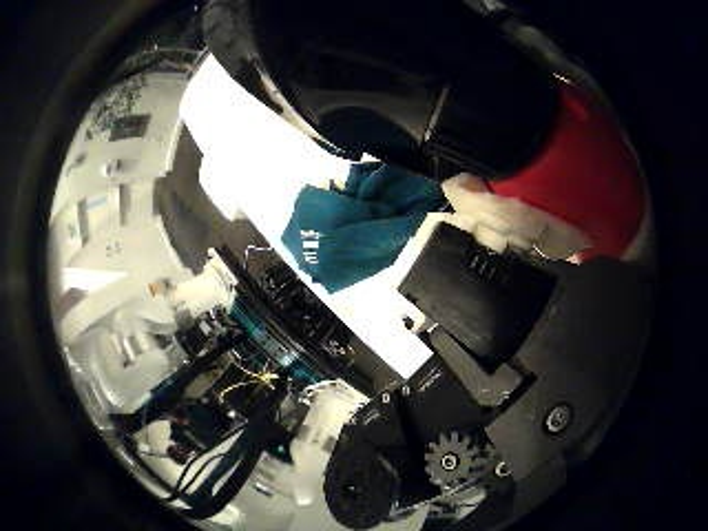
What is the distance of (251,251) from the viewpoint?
1.303 m

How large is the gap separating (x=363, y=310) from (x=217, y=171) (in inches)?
21.96

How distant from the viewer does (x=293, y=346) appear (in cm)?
37.5

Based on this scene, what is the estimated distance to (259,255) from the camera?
1.282 metres

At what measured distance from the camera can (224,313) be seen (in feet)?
1.426

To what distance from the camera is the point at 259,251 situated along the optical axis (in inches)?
49.92

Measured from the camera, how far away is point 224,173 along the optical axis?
14.25 inches

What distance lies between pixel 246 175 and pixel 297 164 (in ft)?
0.514

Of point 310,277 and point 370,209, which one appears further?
point 310,277

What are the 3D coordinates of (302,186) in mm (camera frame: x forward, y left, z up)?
(306, 97, 146)

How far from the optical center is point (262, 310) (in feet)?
1.211

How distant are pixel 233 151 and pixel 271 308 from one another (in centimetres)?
42.8

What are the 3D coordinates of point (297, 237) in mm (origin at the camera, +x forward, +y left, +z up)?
(323, 107, 47)

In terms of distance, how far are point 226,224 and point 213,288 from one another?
135.3 cm

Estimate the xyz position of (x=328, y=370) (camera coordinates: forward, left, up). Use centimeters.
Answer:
(36.8, 5.7, -27.0)

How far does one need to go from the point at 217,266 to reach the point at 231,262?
0.131ft

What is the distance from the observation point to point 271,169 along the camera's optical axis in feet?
1.033

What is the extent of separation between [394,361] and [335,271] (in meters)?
0.284

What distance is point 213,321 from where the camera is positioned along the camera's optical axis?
0.462 metres

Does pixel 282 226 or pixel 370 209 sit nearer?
pixel 370 209

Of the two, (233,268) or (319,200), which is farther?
(233,268)
